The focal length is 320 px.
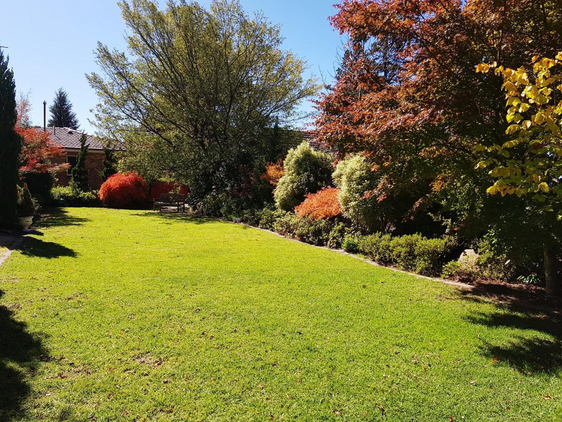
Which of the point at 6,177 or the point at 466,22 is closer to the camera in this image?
the point at 466,22

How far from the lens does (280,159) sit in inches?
639

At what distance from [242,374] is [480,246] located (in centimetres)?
574

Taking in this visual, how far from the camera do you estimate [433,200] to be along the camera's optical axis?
661 centimetres

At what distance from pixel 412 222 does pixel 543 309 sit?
12.7ft

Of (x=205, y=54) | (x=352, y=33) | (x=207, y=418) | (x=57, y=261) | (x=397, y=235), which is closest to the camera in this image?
(x=207, y=418)

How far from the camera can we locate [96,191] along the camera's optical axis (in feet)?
73.7

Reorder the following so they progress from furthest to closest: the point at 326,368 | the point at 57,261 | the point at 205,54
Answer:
1. the point at 205,54
2. the point at 57,261
3. the point at 326,368

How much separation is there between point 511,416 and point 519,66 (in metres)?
4.49

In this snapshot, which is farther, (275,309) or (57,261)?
(57,261)

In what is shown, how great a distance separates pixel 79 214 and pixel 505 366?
17.7m

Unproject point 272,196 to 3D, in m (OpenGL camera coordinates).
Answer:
(-0.43, 0.72, -15.98)

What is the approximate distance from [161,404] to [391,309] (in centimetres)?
352

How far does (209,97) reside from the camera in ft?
61.6

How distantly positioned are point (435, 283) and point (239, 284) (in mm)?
3856

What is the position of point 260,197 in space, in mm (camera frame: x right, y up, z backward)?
(-1063, 716, -16547)

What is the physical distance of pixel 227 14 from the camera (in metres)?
18.0

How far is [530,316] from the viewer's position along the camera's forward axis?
4773 mm

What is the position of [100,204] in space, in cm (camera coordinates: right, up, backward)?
(-1216, 46, -2167)

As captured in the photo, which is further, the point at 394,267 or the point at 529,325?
the point at 394,267

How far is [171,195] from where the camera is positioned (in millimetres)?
22906

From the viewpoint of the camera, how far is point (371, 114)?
18.3ft

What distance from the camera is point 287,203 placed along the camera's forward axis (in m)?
13.4
